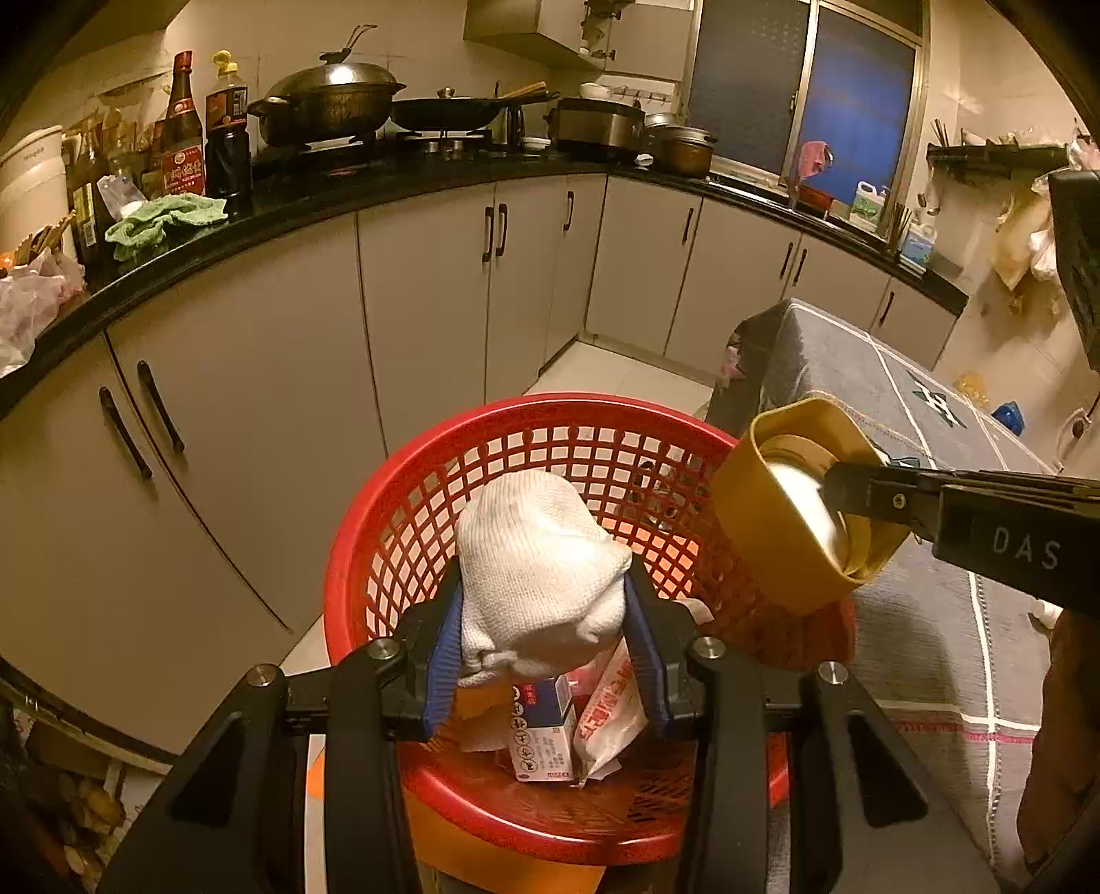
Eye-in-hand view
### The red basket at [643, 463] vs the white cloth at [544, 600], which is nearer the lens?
white cloth

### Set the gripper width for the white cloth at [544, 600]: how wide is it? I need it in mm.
39

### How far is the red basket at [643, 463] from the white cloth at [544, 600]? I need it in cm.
16.2

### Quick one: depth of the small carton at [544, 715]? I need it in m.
0.194

